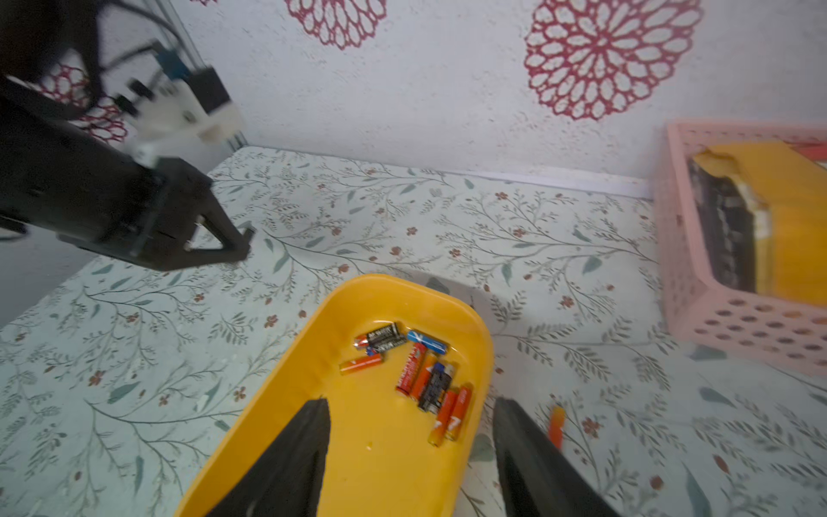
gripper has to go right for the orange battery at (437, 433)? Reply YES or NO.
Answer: YES.
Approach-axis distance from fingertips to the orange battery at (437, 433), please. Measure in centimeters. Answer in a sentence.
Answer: Along the tool axis, the orange battery at (437, 433) sits beyond the tool tip by 9.5 cm.
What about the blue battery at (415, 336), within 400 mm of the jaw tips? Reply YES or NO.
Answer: YES.
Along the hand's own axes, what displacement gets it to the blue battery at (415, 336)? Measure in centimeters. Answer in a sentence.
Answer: In gripper coordinates, the offset from the fingertips to the blue battery at (415, 336) is 0.3 cm right, 12.3 cm down and 17.6 cm forward.
